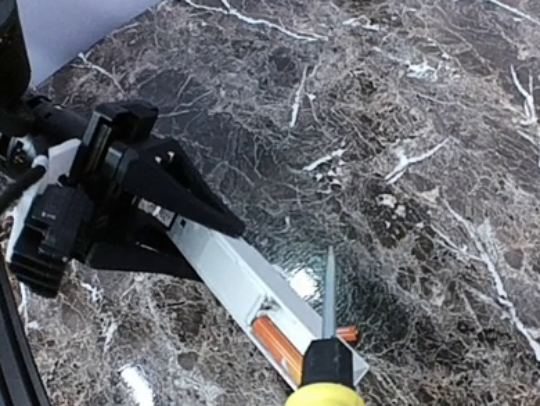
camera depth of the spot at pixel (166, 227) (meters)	0.299
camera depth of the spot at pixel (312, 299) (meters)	0.344
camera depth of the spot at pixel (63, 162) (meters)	0.235
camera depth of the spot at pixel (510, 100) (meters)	0.398
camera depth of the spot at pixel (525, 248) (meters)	0.320
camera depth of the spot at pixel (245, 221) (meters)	0.399
